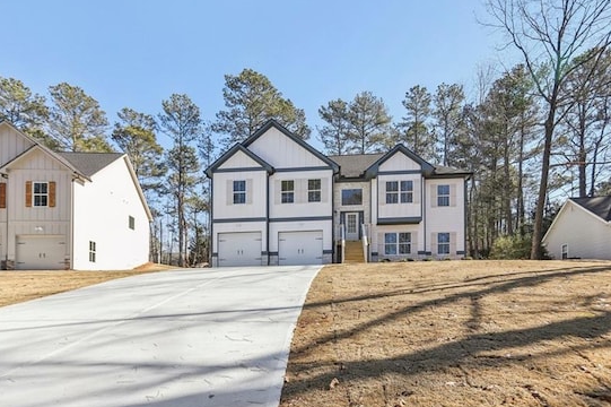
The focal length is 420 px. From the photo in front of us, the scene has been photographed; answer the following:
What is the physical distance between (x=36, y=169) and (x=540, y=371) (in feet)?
76.5

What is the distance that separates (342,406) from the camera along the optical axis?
11.6ft

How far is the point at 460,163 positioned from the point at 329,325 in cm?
3054

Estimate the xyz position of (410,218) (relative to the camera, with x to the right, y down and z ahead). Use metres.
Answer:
(5.44, 0.78, 21.36)

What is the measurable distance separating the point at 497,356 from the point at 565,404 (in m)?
1.06

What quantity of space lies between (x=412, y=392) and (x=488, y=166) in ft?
104

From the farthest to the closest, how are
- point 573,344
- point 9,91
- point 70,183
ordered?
point 9,91 > point 70,183 > point 573,344

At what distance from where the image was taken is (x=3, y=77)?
32.4 meters

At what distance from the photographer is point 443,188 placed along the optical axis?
22265 mm

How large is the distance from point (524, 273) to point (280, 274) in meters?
6.54

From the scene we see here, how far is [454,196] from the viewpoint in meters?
22.1

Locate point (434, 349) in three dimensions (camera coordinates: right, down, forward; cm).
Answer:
(146, 165, 471)

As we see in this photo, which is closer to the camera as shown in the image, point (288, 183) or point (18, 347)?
point (18, 347)

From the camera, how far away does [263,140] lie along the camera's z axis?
22476 millimetres

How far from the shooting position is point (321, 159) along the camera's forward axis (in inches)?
856

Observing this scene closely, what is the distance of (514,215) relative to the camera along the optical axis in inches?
1373

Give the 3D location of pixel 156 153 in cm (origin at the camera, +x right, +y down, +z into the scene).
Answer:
(-1271, -433, 3614)

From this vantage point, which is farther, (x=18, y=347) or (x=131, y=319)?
(x=131, y=319)

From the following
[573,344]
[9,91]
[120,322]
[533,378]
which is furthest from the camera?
[9,91]

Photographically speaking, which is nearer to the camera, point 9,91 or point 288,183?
point 288,183

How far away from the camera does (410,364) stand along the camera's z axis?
14.2 ft

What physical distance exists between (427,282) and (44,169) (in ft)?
65.2

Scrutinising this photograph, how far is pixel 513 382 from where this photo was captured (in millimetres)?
3794
